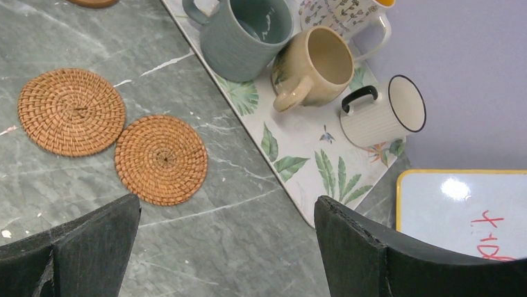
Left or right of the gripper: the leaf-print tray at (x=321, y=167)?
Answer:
right
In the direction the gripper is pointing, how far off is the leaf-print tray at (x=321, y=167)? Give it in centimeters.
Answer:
21.1
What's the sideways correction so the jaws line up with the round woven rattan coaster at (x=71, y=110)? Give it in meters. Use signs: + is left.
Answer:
+0.168
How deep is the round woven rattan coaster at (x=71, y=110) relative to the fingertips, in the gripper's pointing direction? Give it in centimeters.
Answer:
16.1
